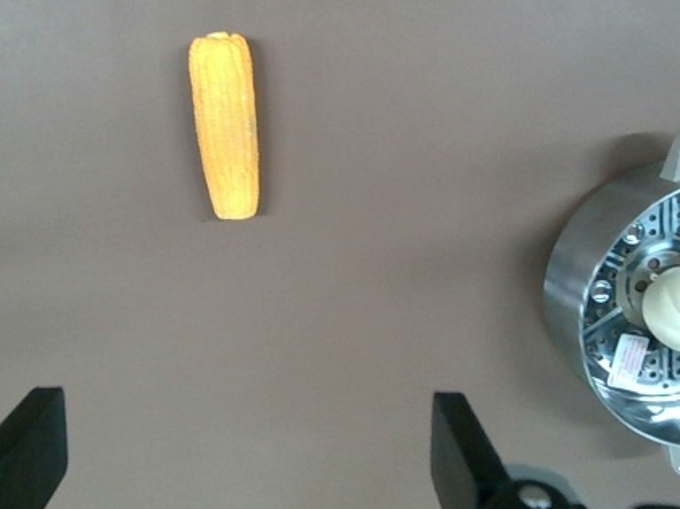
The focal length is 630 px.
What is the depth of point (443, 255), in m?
0.570
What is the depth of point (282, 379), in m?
0.592
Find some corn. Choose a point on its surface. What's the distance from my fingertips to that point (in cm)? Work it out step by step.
Where the fingertips would meet: at (254, 406), depth ≈ 16.4 cm
Corn: at (218, 57), depth ≈ 48.9 cm
Ahead = object depth - fingertip depth = 48.9 - 16.4 = 32.5 cm
Right of the fingertips ≈ -5.0 cm
Down from the fingertips ≈ -15.6 cm
Total distance = √(ahead² + right² + down²) = √(32.5² + (-5.0)² + (-15.6)²) = 36.4 cm
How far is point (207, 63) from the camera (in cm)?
49.0
